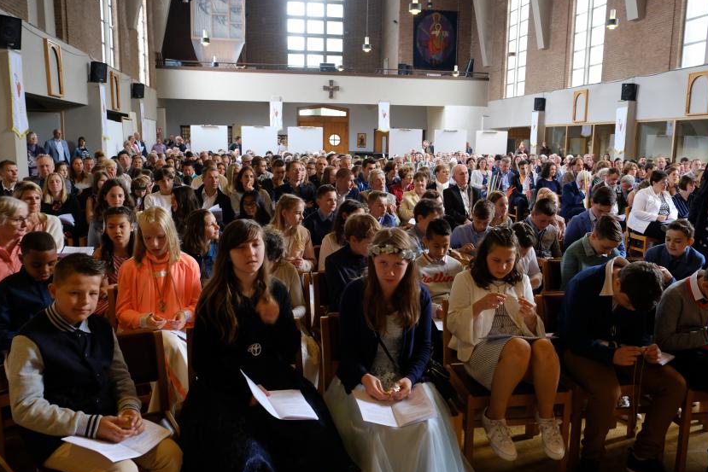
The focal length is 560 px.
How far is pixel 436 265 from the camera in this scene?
3751 mm

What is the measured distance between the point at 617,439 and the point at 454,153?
14.3 metres

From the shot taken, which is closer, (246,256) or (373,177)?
(246,256)

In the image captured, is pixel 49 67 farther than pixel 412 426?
Yes

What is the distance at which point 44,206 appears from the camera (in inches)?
214

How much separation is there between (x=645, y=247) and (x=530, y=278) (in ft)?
10.7

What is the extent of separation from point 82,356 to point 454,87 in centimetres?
2159

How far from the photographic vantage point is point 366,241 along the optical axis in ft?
11.2

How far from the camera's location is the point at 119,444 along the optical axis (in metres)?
2.15

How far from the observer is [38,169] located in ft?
21.6

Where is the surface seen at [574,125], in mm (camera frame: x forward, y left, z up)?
(16919, -6664, 3331)

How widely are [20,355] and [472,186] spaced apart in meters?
6.02

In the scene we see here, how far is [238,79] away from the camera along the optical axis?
21.0m

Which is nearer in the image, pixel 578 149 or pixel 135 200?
pixel 135 200

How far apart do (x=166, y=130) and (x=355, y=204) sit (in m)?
21.3

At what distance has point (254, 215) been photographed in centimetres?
543

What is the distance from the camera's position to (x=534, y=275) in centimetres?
385

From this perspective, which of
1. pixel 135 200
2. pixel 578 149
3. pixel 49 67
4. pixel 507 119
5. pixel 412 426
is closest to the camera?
pixel 412 426

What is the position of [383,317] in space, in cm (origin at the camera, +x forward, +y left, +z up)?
(267, -14, -39)

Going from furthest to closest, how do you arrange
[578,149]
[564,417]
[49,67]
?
[578,149] > [49,67] > [564,417]

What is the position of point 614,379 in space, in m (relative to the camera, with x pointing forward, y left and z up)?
(2.78, -1.29, -0.71)

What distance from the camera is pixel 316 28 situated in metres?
26.0

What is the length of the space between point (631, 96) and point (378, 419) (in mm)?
14317
